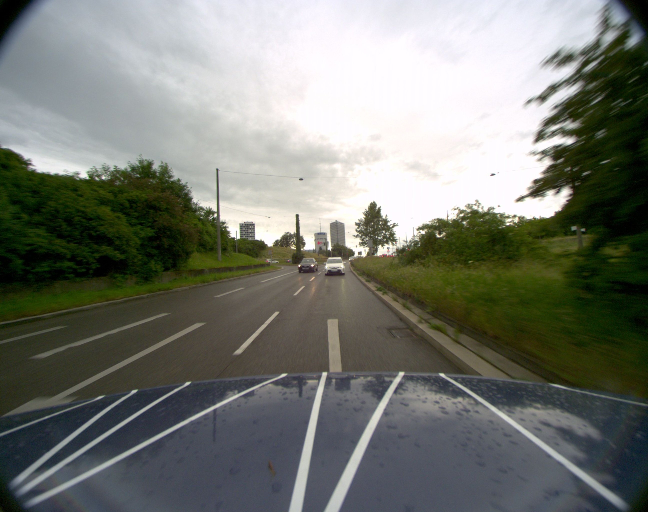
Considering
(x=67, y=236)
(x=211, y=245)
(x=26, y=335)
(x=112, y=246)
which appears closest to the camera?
(x=26, y=335)

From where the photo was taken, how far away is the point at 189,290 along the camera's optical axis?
12791mm

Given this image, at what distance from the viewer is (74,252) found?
360 inches

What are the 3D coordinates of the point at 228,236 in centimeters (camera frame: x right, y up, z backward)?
(-1260, 283, -2956)

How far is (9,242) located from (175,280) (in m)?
8.16

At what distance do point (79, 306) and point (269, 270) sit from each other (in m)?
20.9

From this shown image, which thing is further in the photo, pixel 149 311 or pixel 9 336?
pixel 149 311

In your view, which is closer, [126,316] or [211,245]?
[126,316]

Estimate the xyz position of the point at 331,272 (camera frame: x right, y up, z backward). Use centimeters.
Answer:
(53, -124, -2080)

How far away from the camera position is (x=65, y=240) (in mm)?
9103

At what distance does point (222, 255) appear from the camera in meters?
27.7

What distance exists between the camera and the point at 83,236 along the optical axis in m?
9.48

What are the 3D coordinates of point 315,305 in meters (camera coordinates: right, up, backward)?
(-0.35, -1.66, -8.01)

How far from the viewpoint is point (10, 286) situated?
297 inches

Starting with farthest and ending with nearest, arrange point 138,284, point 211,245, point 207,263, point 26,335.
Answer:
point 211,245 > point 207,263 > point 138,284 > point 26,335

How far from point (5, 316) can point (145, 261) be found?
6.60 m

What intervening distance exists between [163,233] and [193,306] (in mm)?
6820

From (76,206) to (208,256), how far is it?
15788mm

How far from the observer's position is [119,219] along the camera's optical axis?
34.0 ft

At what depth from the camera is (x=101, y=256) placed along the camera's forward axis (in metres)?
9.88

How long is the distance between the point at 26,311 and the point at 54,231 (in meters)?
3.96

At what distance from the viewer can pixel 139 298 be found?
9787 millimetres

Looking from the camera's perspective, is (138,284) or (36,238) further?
(138,284)
